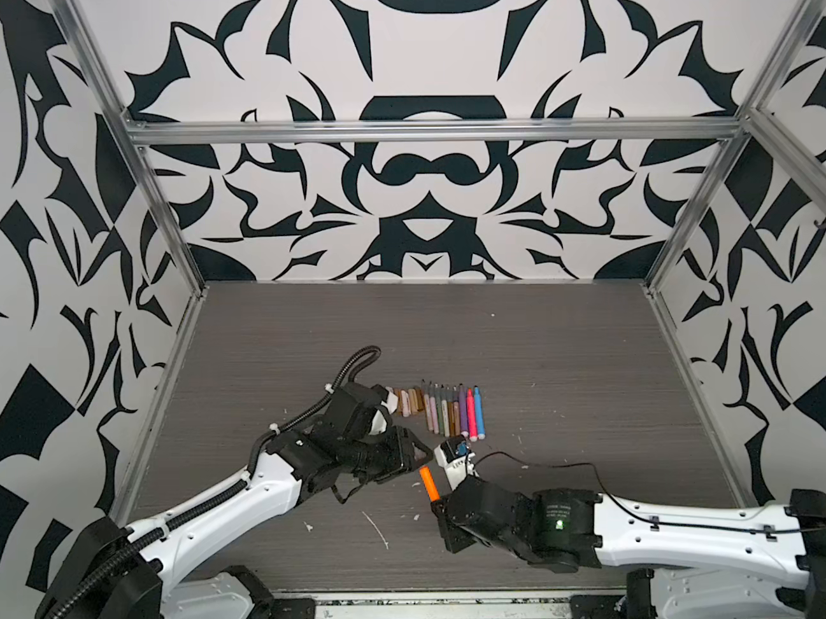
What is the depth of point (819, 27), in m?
0.795
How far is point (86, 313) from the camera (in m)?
0.864
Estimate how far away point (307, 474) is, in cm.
57.1
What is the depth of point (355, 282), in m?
1.273
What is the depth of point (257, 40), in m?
0.839
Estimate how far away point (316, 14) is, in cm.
81.0
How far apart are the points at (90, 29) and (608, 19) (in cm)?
88.1
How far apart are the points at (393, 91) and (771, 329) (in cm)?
82.1
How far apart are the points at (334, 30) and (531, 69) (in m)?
0.357
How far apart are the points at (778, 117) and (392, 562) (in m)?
1.053
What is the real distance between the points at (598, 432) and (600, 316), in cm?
35.0
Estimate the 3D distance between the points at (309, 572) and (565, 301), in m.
0.878
